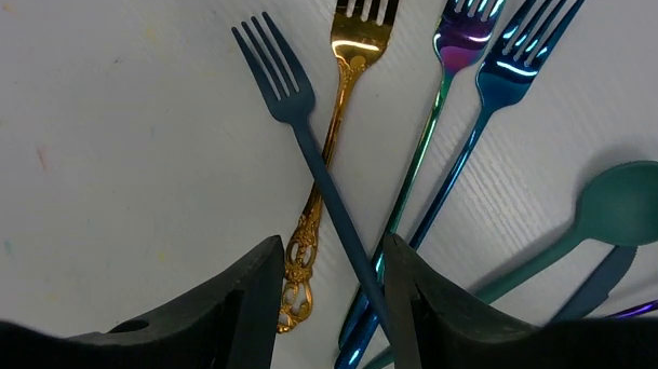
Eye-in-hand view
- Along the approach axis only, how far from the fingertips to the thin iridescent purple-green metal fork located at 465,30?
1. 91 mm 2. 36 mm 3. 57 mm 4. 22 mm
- 1
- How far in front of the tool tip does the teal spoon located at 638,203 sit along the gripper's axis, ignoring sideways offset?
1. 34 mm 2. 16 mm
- 1
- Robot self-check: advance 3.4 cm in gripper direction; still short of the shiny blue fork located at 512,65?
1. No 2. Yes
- 2
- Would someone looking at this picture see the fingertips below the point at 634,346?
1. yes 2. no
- 2
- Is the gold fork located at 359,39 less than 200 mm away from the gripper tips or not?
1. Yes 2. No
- 1
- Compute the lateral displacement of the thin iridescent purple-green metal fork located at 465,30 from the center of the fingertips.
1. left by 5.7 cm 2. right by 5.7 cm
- 2
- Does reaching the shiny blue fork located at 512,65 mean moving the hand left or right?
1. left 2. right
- 2
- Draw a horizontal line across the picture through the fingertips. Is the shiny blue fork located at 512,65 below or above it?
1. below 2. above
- 2
